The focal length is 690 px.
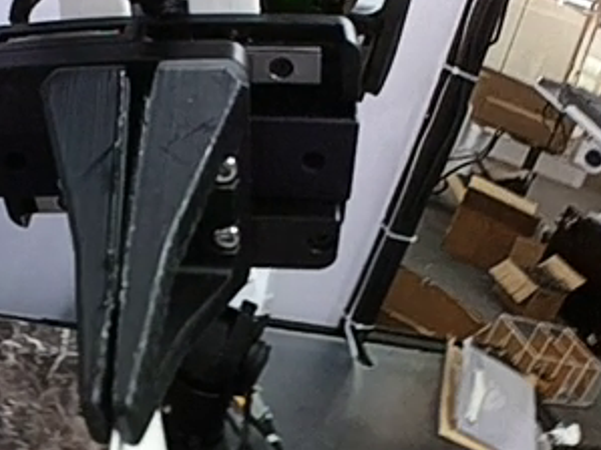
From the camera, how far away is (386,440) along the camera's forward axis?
0.70m

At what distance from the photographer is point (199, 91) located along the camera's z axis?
0.15m

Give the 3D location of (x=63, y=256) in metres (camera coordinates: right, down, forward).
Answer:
(-0.256, 0.031, 0.717)

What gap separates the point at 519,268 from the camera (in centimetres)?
356.9

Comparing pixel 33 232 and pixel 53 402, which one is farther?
pixel 33 232

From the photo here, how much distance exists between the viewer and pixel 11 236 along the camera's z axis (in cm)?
68.9

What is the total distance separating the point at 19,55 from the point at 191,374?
40.8cm

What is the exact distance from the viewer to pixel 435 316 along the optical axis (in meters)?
2.52

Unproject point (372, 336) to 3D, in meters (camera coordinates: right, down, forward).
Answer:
(0.096, 0.143, 0.894)

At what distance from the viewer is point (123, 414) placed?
0.378 ft

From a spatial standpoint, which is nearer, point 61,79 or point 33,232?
point 61,79

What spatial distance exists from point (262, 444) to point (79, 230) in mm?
519

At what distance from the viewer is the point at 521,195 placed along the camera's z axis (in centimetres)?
394.3

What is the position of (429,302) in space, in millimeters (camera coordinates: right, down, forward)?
(498, 285, 2626)

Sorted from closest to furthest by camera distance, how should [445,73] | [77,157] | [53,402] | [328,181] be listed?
[77,157] → [328,181] → [53,402] → [445,73]

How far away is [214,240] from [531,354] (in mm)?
2962

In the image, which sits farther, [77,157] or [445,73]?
[445,73]

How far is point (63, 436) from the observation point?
1.757 feet

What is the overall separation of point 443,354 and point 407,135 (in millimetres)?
318

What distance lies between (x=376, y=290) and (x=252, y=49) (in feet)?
2.31

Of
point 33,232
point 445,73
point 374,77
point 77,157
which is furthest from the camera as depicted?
point 445,73

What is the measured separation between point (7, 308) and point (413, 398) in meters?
0.48

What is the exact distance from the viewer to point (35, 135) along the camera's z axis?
0.16 metres
